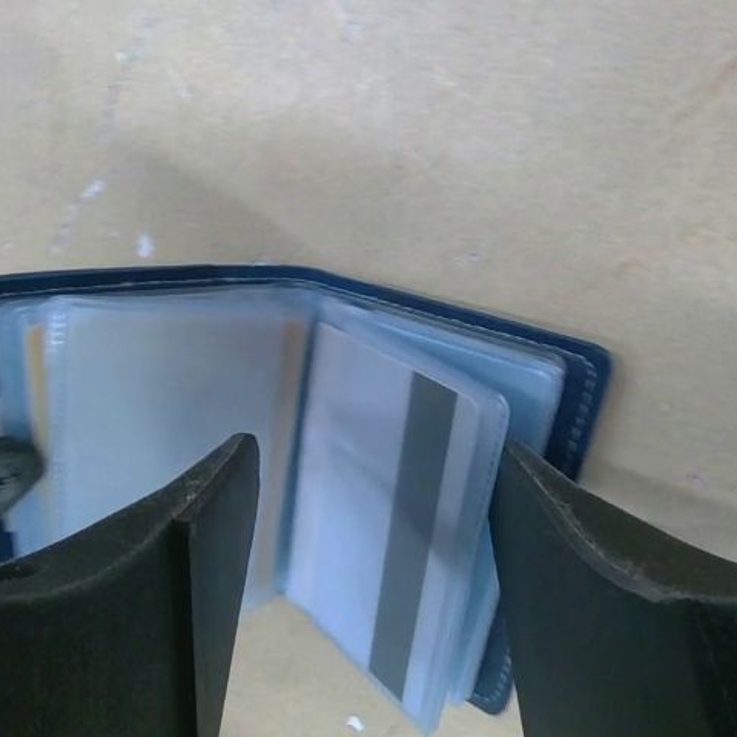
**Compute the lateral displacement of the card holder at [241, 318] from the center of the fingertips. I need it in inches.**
Left by 1.2 inches.

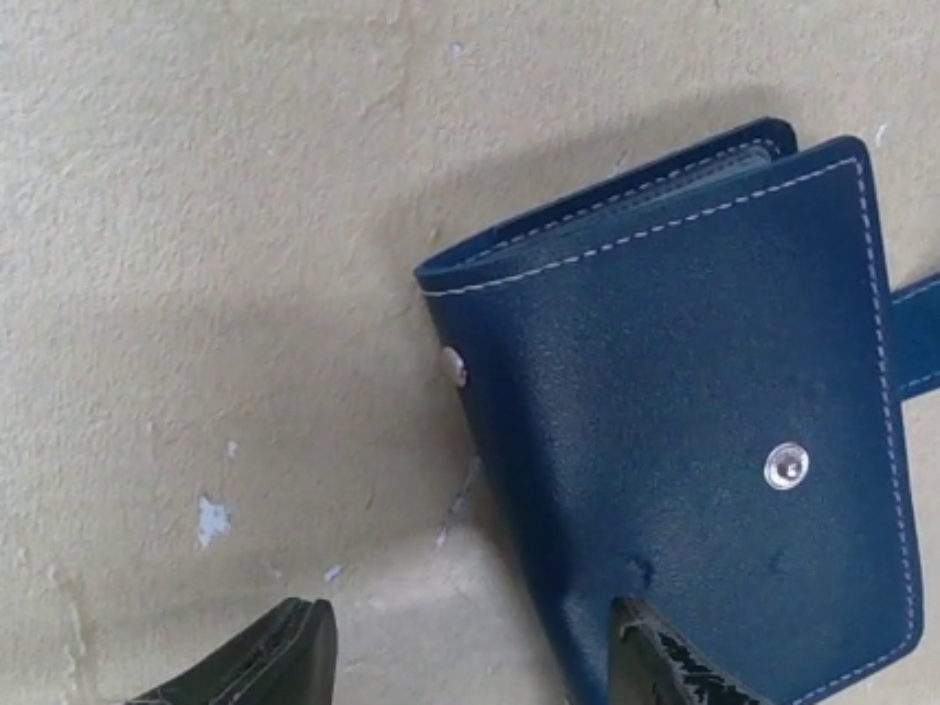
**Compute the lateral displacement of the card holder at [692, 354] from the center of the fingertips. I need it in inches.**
Right by 1.4 inches.

